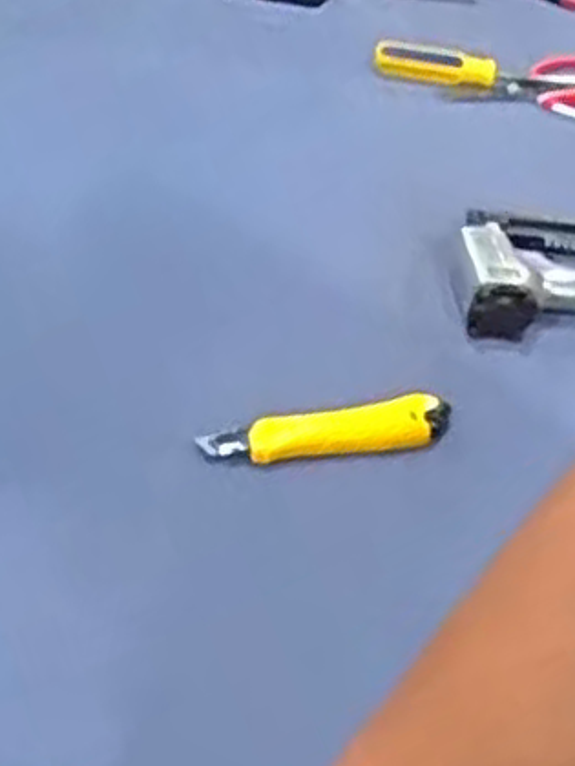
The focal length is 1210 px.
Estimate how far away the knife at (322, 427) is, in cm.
78.2
